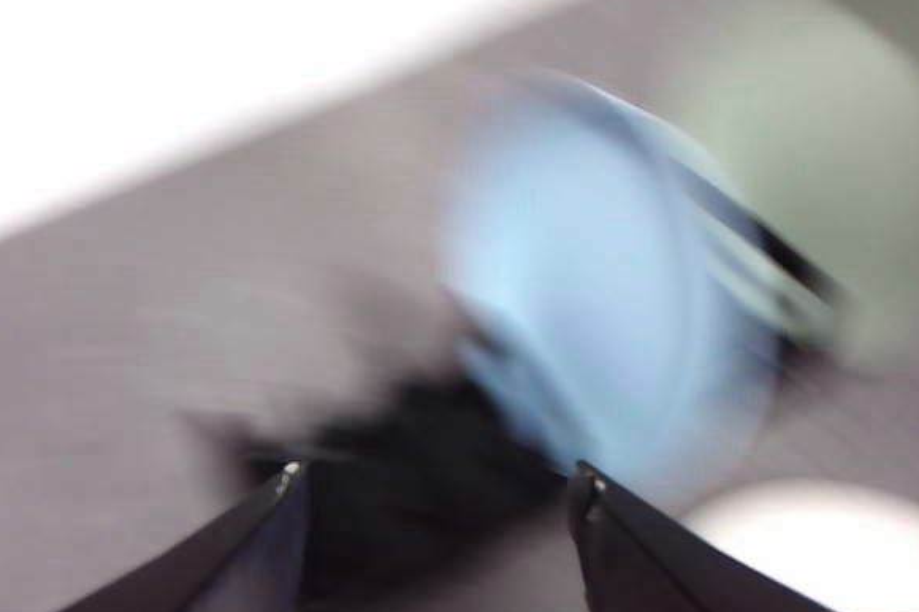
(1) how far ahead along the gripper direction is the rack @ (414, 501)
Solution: That'd be 270 millimeters.
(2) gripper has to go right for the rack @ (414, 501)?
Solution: Nope
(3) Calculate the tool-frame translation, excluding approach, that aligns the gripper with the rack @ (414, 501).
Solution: The gripper should go 17 millimeters to the left and 173 millimeters down.
